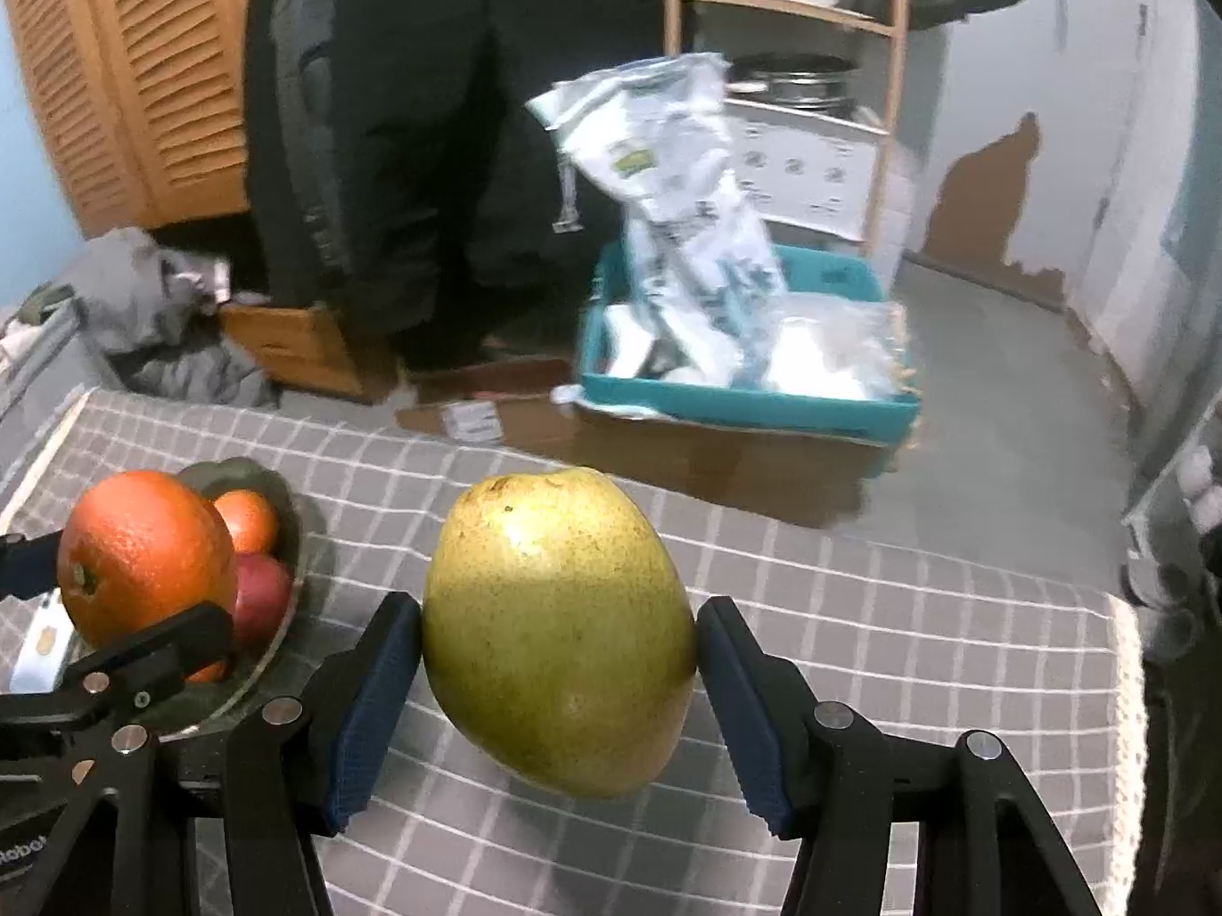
Question: Would the yellow-green fruit at [559, 629] go between two walls 4.3 inches apart? (yes/no)
Answer: Yes.

Question: distance camera the apple at [261, 601]
Answer in inches. Digits only.
Answer: 12.3

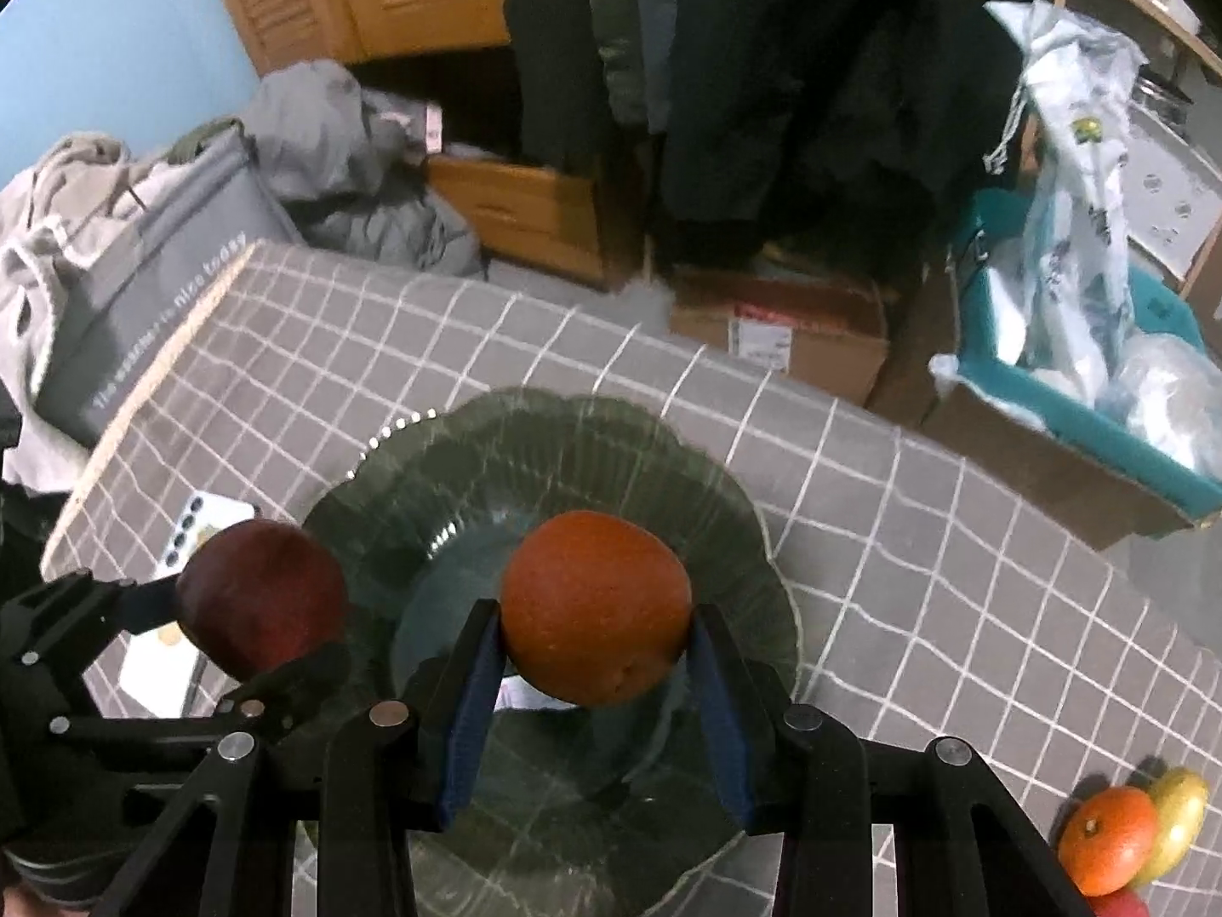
Question: Would the orange at [596, 598] go between two walls 0.68 inches apart? (yes/no)
Answer: No.

Question: distance camera the orange at [596, 598]
Answer in inches. Digits only.
Answer: 4.1

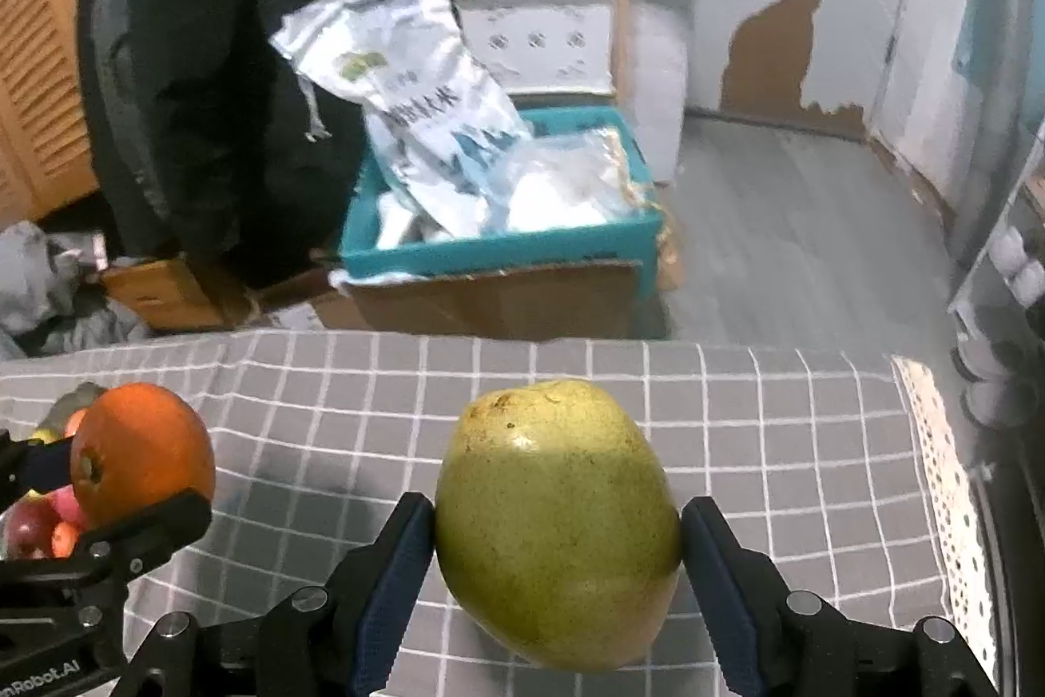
Question: distance camera the yellow-green fruit at [558, 522]
Answer in inches. Digits only.
Answer: 3.8

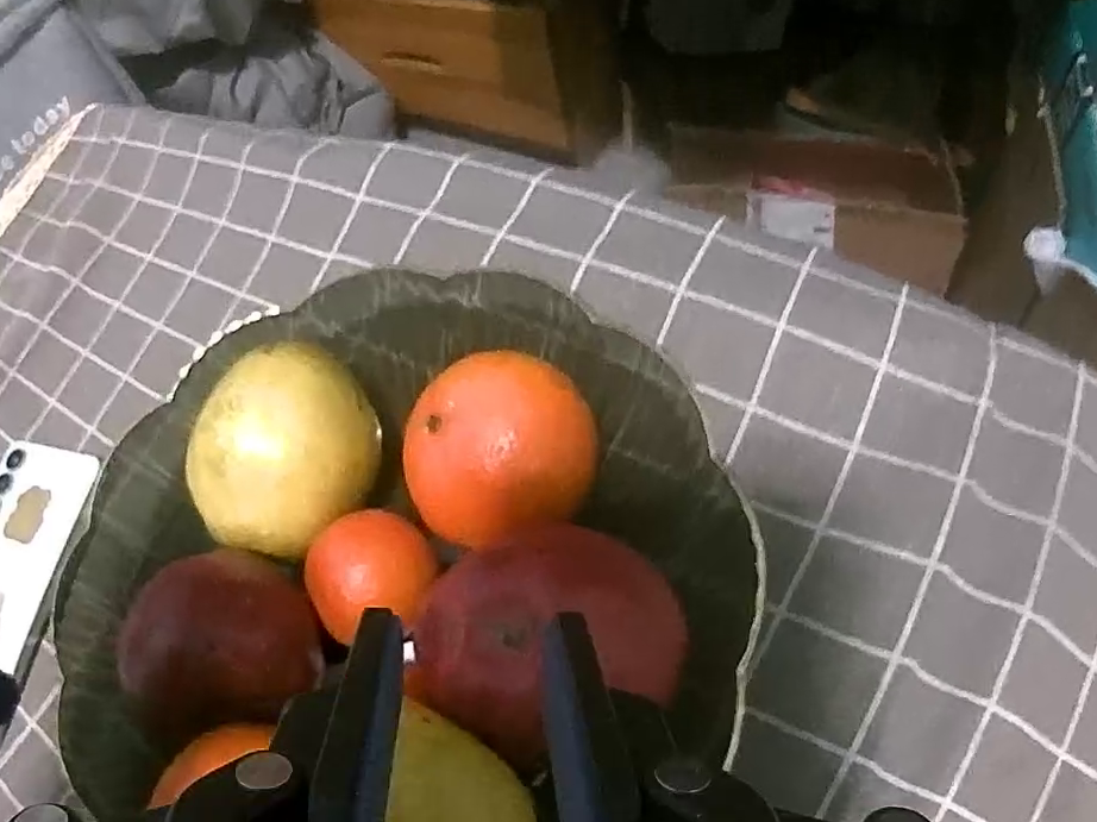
Question: distance camera the yellow-green fruit at [282, 447]
Answer in inches. Digits only.
Answer: 9.3

